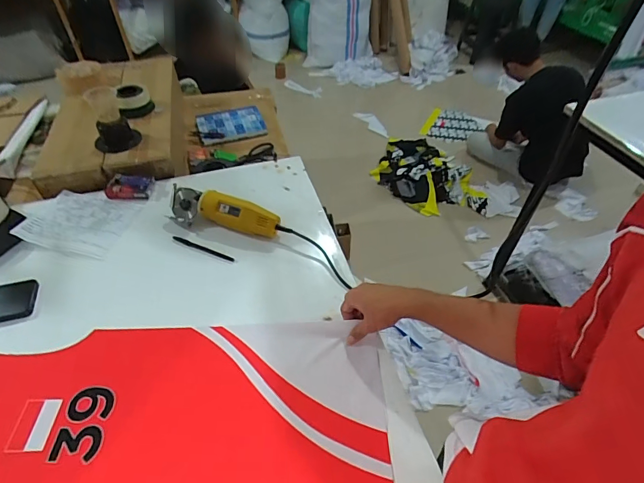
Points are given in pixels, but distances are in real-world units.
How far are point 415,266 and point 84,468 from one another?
4.919 ft

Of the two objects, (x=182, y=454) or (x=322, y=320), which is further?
(x=322, y=320)

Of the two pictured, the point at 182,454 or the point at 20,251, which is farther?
the point at 20,251

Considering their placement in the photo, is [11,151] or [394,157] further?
[394,157]

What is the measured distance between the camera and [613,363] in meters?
0.257

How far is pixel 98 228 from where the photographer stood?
0.840 meters

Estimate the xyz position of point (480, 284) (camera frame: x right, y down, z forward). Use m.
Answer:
(0.667, 0.183, 1.671)

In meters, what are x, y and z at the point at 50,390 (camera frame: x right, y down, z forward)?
(-0.412, 0.225, 0.600)

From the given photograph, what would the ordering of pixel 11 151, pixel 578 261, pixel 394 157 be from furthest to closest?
1. pixel 394 157
2. pixel 578 261
3. pixel 11 151

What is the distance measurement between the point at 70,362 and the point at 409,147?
2.001 m

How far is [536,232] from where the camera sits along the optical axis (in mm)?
1814

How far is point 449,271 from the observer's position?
1.793 m

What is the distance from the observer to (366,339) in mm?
647

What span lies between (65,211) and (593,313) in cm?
97.5

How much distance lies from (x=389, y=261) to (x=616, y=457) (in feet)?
5.130

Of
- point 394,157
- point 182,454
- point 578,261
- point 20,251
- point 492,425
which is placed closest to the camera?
point 492,425

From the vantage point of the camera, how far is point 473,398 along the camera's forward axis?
1.355 metres

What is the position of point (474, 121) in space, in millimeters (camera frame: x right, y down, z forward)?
(868, -681, 2259)

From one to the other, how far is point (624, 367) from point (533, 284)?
1379 millimetres

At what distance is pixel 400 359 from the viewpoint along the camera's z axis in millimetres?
1450

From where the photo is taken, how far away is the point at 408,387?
54.44 inches

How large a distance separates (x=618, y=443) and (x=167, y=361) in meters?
0.582

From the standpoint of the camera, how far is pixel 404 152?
2189mm
